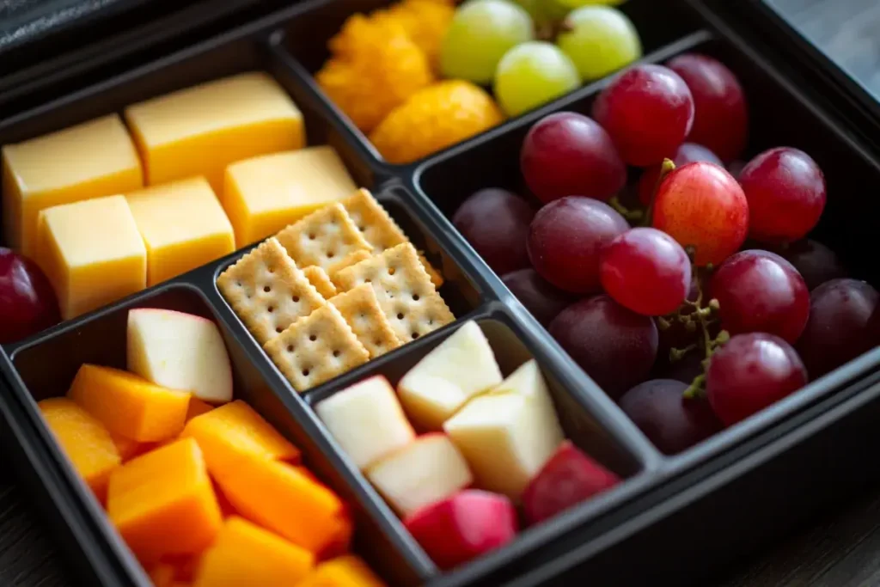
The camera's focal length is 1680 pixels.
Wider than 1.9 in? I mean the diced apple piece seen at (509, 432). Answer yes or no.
no
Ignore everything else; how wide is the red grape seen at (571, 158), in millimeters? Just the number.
20
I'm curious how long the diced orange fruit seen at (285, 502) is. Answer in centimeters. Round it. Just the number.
3
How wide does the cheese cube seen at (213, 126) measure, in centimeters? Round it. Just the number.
2
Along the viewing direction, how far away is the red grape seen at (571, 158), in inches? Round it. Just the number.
12
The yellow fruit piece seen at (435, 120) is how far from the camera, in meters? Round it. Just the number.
0.33
